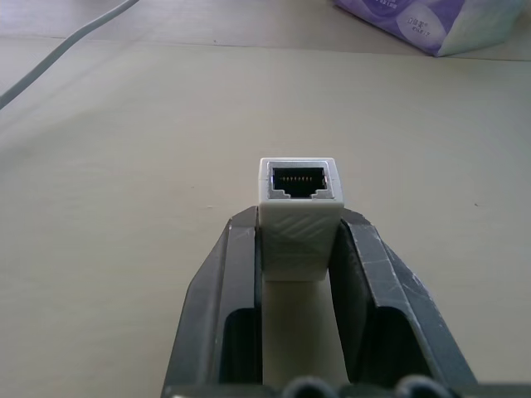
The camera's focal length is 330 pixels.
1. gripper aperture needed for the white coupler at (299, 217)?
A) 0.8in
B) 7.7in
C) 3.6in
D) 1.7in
A
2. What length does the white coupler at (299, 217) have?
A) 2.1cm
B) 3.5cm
B
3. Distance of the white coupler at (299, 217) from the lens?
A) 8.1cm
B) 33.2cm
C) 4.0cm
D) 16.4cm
A
